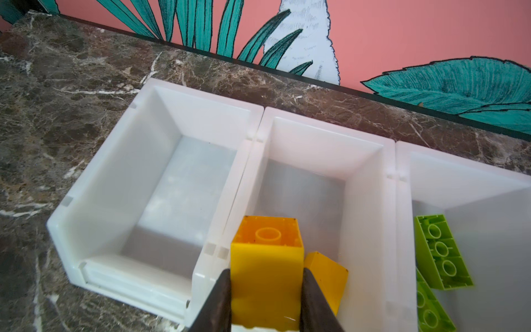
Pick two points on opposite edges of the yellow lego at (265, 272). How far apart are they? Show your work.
Physical size ~ 3.0 cm
Edges: (230, 271), (302, 275)
Apparent size = sqrt((302 - 230)**2 + (275 - 271)**2) = 72 px
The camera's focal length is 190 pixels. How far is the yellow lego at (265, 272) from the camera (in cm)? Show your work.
Depth = focal length * physical size / apparent size = 190 * 3.0 / 72 = 7.9 cm
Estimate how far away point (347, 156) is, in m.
0.188
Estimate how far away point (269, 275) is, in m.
0.077
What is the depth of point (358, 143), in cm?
17.0
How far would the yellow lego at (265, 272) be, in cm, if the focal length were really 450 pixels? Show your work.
Depth = focal length * physical size / apparent size = 450 * 3.0 / 72 = 18.8 cm
